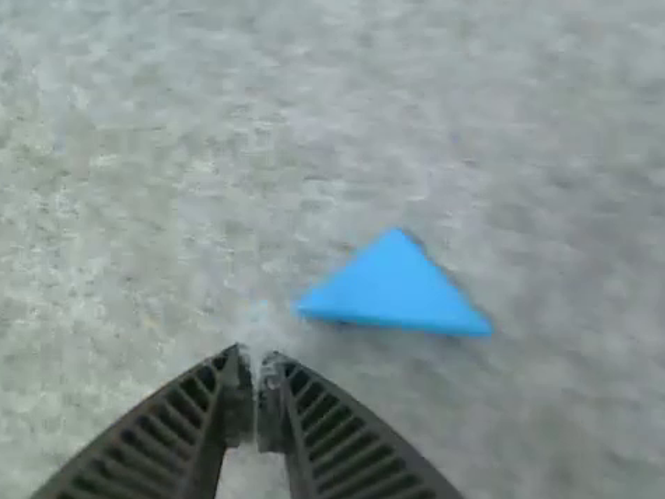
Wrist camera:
### Estimate how far from the lens the blue triangle at (394, 288) is. Measure in cm. Roughly is fine.
16 centimetres.

### What distance separates the counter at (11, 140) from the camera, in cm? Roughly is fine.
17 centimetres.

### Quick check: how far is the blue triangle at (394, 288) from the counter at (11, 140), in cm? Roughly is fine.
11 centimetres.

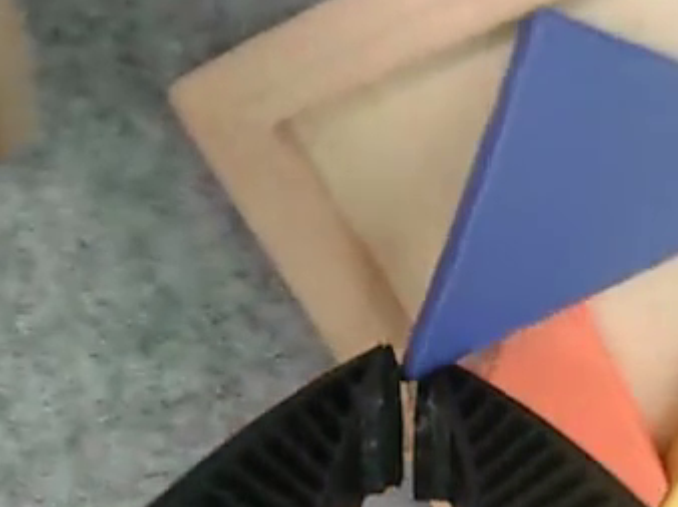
### Estimate how far from the lens the dark blue wooden triangle at (638, 167) is. Measure in cm. Roughly is fine.
11 centimetres.

### What distance separates point (540, 347) from the camera, in cm? Roughly is fine.
13 centimetres.

### Quick check: how far is point (215, 13) from the dark blue wooden triangle at (638, 167), in cm? Roughly is fine.
6 centimetres.

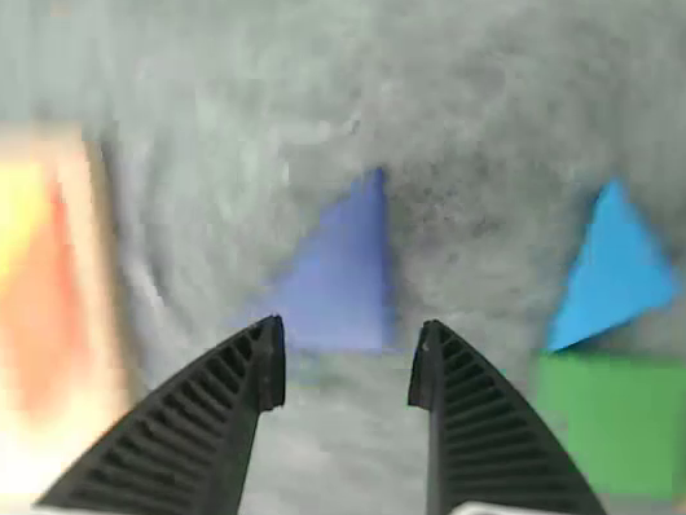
### Estimate how far from the lens the light blue triangle at (610, 273) is. Measure in cm. Roughly is fine.
15 centimetres.

### What distance separates the dark blue triangle at (341, 281) from the camera, in cm? Roughly is fine.
17 centimetres.

### Quick check: how far is the dark blue triangle at (341, 281) from the light blue triangle at (610, 273), in cm? Roughly is fine.
7 centimetres.

